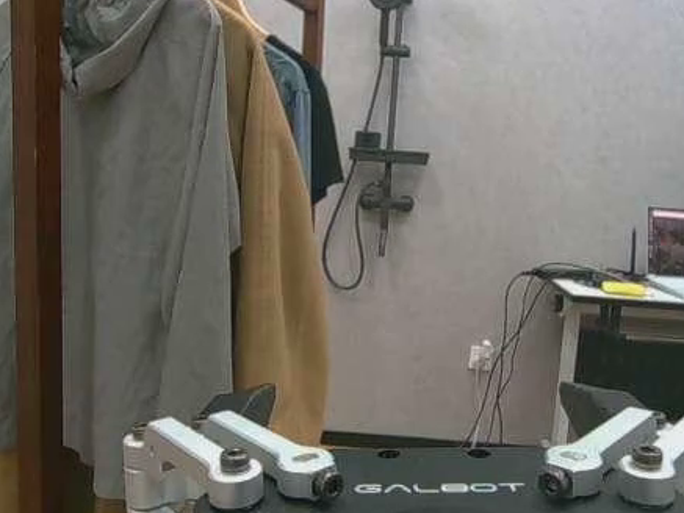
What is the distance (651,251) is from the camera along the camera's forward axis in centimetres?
198.6

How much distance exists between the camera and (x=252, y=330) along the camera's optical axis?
78.5 centimetres

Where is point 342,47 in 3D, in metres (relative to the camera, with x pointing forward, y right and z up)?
(2.233, 0.003, 0.758)

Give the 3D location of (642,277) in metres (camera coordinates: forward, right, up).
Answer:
(1.981, 1.002, -0.070)

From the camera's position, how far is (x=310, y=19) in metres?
1.40

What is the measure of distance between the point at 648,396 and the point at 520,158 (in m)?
0.94

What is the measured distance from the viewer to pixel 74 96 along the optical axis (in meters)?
0.78

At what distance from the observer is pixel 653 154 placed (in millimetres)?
2158

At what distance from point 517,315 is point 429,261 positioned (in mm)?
385

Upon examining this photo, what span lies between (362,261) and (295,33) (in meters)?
0.86

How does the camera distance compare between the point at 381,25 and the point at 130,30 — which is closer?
the point at 130,30

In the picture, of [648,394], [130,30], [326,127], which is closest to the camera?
[130,30]

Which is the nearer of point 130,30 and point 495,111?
point 130,30

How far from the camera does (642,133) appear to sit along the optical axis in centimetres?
215.3

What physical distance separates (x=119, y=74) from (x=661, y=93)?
6.578 feet

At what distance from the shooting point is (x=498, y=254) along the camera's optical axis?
2.26 m

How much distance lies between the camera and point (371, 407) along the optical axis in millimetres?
2378

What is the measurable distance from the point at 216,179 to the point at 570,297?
1316 millimetres

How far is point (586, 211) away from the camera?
220.8 centimetres

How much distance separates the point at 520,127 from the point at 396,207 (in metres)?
0.54

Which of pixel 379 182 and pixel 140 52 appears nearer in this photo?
pixel 140 52

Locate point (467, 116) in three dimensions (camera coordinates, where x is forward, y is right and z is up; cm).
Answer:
(221.4, 45.8, 51.1)

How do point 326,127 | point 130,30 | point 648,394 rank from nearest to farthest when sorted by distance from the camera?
1. point 130,30
2. point 326,127
3. point 648,394
